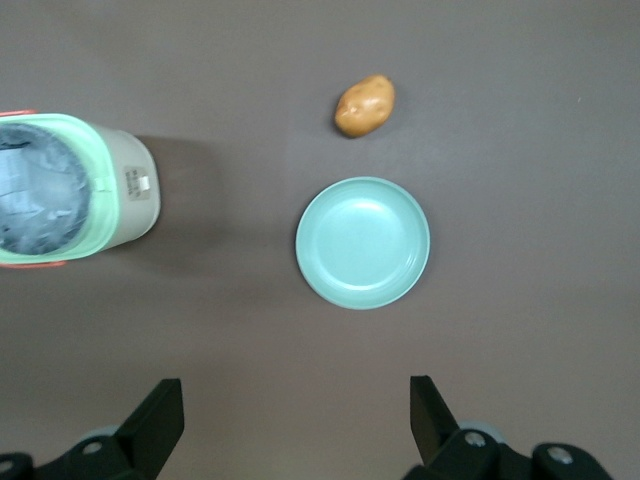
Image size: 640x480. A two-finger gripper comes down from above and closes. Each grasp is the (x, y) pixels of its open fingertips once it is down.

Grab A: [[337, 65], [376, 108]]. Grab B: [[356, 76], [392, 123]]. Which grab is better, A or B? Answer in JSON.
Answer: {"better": "B", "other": "finger_hits_object"}

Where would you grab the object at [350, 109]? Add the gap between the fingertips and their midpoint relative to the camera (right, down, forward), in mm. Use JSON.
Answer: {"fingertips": [[348, 80], [380, 135]], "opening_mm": 87, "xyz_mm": [57, -188, 545]}

